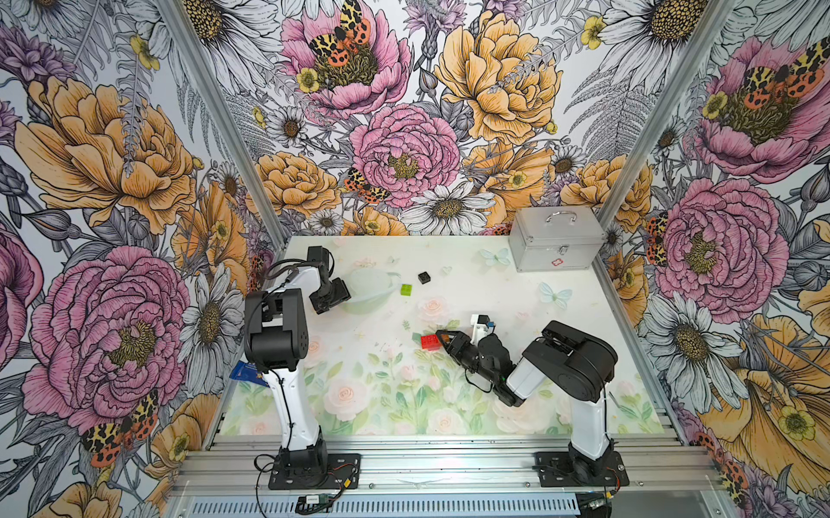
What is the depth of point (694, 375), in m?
0.821
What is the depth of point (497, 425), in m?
0.824
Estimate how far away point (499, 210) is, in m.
1.178
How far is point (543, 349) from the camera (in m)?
0.567
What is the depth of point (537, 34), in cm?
78.0
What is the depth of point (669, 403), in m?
0.902
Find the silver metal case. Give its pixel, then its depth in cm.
(555, 238), 106.3 cm
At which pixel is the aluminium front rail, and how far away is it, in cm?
(202, 467), 82.8 cm
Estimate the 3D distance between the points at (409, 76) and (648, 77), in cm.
62.0
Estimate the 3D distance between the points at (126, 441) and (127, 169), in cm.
51.7
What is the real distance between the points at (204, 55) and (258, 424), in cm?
92.1
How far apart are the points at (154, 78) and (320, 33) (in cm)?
36.4
